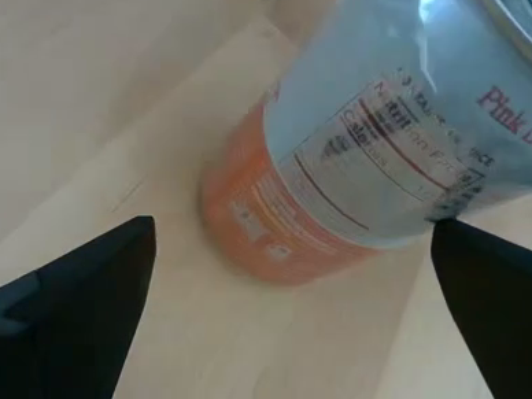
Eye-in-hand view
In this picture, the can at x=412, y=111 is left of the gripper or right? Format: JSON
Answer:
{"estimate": "right"}
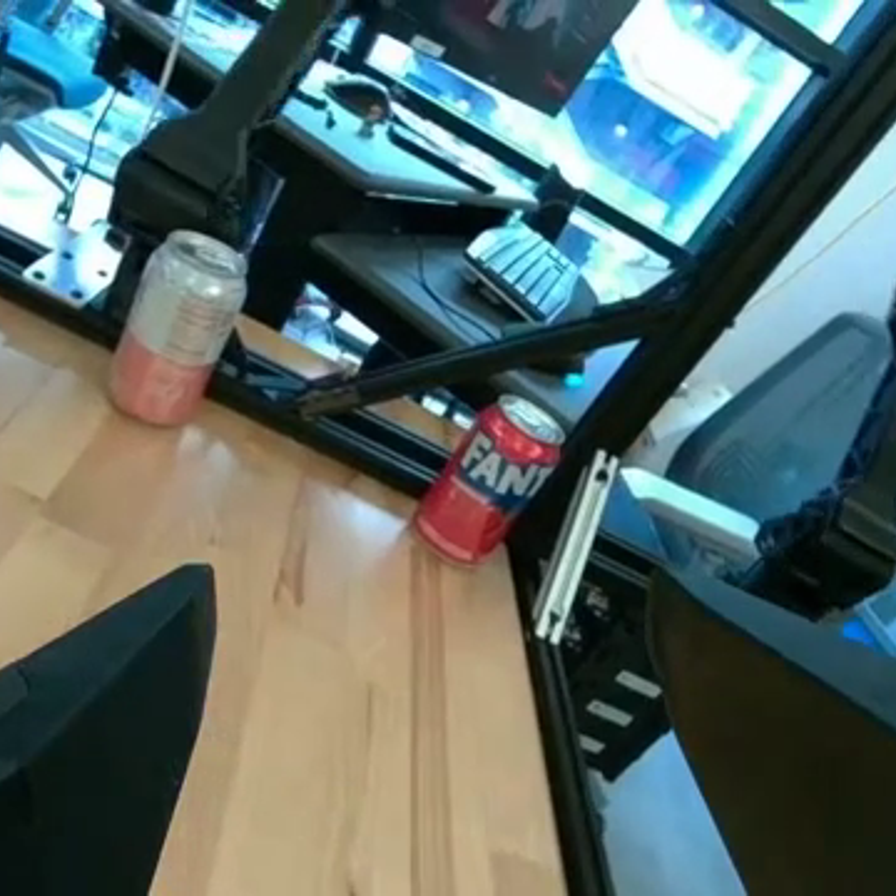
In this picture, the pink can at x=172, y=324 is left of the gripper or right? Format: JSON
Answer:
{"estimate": "left"}
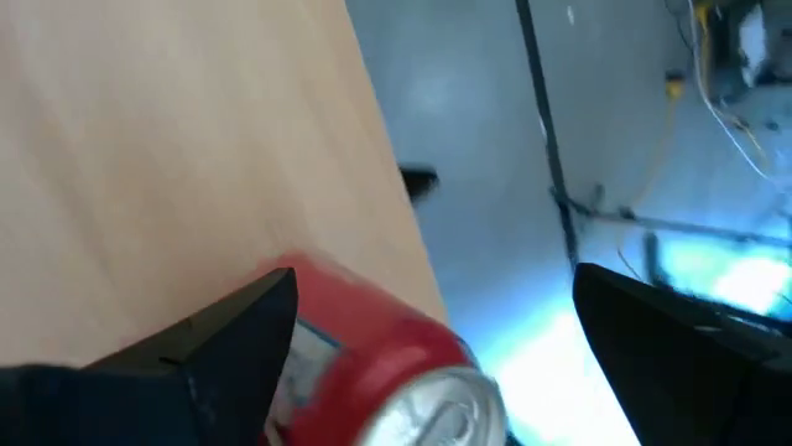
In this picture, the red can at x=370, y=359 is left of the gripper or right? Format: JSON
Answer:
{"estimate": "left"}
